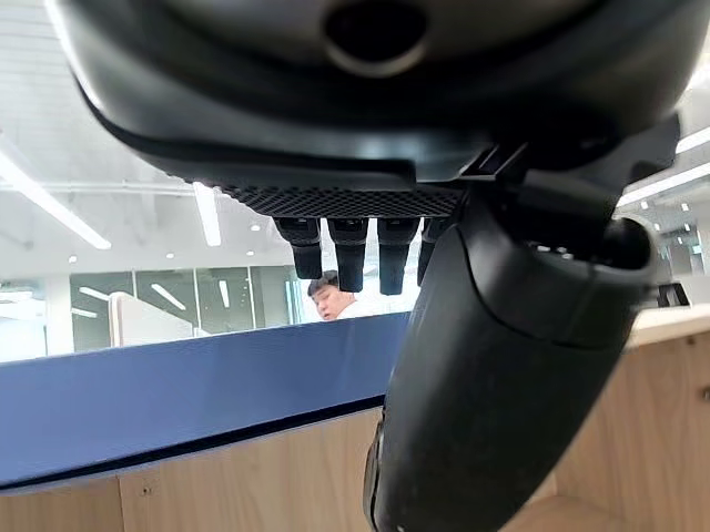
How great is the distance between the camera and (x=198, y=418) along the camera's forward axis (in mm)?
136

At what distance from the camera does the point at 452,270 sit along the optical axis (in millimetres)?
62

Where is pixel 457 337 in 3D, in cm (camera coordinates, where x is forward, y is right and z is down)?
(6.1, 1.6, 1.1)

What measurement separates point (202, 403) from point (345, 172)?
0.121 m

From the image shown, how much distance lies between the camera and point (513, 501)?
0.228ft

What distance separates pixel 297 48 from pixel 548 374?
0.205 feet

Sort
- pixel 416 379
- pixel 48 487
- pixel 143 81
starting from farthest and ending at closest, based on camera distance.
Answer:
pixel 48 487
pixel 416 379
pixel 143 81

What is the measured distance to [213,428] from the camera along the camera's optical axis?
0.137 m

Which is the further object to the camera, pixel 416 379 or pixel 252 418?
pixel 252 418

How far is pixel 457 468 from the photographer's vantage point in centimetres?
6.8

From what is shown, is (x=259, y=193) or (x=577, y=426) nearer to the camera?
(x=577, y=426)

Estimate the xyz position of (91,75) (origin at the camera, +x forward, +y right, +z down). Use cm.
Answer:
(5.0, -4.2, -3.1)

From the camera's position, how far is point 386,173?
6.3 centimetres

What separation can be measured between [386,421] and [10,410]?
0.137m

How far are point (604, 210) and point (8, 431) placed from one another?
188 mm

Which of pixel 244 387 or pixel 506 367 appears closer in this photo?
pixel 506 367

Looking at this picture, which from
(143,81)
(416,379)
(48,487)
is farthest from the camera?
(48,487)

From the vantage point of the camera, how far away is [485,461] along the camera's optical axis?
6.5cm

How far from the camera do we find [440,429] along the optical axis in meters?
0.067

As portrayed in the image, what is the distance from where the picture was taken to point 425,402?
0.069m

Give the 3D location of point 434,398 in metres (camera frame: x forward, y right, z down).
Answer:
(0.067, 0.013, 0.024)

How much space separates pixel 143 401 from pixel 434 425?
0.121 metres
